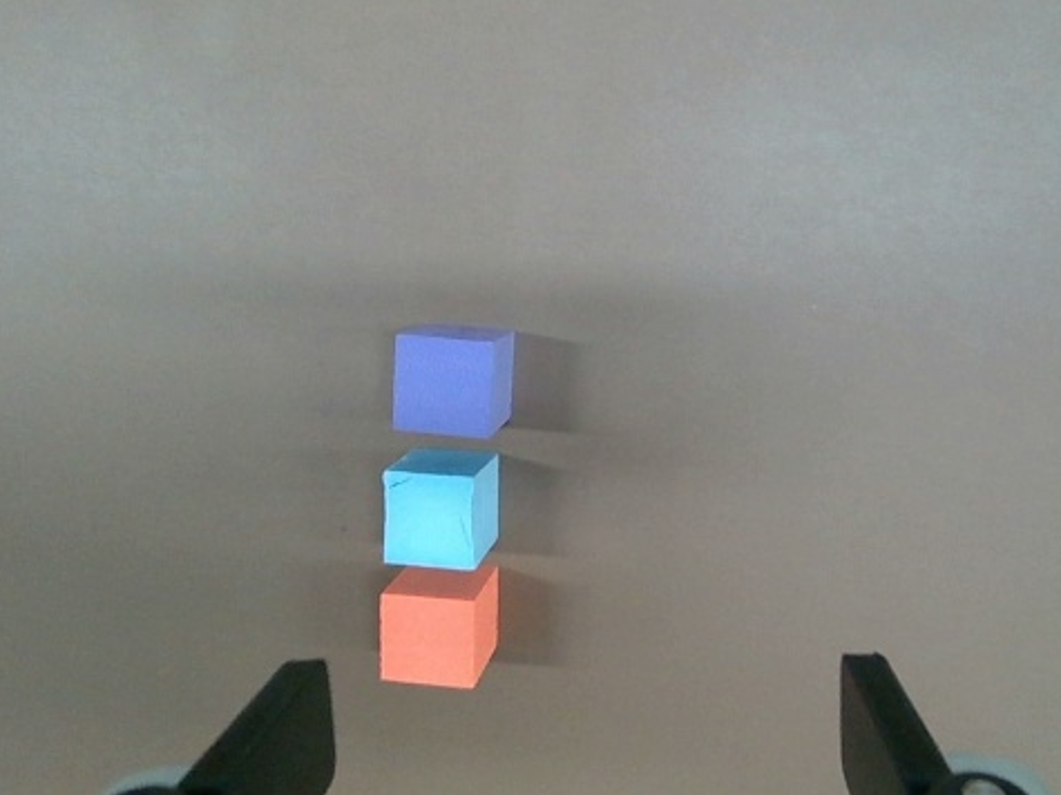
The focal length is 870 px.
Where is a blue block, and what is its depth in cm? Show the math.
Pixel: (443, 508)
Edges: (383, 510), (499, 510)
Apparent size = 499 - 383 = 116 px
Real size ≈ 7.6 cm
Depth = focal length * real size / apparent size = 870 * 7.6 / 116 = 57.0 cm
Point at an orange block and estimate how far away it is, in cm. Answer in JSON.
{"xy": [436, 624], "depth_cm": 54.5}
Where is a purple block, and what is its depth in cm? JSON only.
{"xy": [456, 376], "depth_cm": 51.5}
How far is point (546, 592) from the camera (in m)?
0.599
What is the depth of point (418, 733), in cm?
62.6
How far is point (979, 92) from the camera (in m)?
0.517
